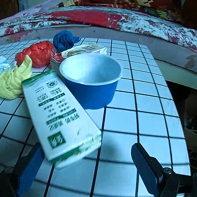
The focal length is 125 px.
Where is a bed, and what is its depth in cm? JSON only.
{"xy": [127, 21], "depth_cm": 36.9}
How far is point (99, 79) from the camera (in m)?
0.193
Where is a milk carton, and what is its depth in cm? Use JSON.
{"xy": [61, 117], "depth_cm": 11.9}
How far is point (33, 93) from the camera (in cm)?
14.4
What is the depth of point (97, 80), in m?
0.195
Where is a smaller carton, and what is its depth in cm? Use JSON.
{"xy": [84, 49], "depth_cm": 23.3}
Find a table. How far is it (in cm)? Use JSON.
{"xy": [147, 100], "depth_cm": 18.0}
